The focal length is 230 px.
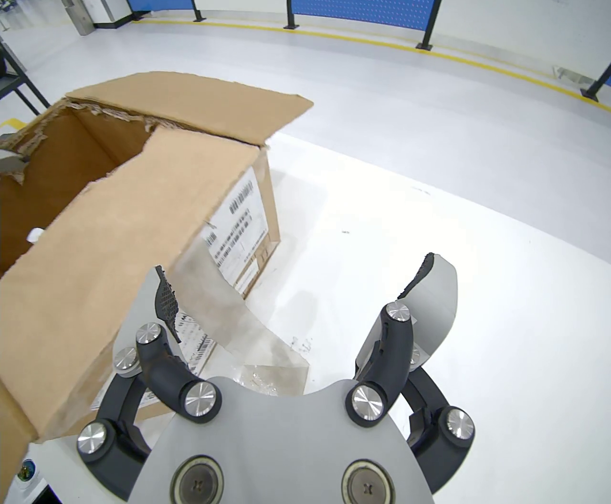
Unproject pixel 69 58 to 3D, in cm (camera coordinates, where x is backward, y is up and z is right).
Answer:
(-248.7, 229.3, -274.9)

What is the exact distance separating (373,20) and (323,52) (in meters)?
0.640

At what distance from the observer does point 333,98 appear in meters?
1.657

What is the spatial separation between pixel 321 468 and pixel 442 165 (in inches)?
62.47

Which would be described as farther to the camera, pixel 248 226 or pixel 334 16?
pixel 334 16

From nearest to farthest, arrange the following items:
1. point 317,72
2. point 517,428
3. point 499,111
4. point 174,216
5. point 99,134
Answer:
point 174,216 → point 517,428 → point 99,134 → point 499,111 → point 317,72

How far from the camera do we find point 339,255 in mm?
314

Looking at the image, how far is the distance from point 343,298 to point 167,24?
165.10 inches

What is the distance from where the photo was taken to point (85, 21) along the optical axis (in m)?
2.894

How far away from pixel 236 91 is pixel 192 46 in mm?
2969

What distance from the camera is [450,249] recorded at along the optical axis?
308 mm

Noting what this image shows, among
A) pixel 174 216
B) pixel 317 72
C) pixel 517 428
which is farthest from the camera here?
pixel 317 72

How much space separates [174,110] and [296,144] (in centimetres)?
24.0

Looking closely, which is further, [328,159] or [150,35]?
[150,35]

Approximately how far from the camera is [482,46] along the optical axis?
1799 millimetres

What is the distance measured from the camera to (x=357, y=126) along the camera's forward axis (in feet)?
4.868

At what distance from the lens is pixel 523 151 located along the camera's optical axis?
51.75 inches

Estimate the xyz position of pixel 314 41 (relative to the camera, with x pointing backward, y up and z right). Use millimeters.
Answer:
(-2164, 2030, 194)

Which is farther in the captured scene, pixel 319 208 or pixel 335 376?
pixel 319 208

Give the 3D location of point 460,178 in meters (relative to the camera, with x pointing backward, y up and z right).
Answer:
(-1.235, 0.377, 0.931)

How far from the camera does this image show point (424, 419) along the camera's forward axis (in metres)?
0.073

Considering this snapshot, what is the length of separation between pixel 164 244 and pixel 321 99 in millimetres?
1878

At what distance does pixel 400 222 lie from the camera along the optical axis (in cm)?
33.4
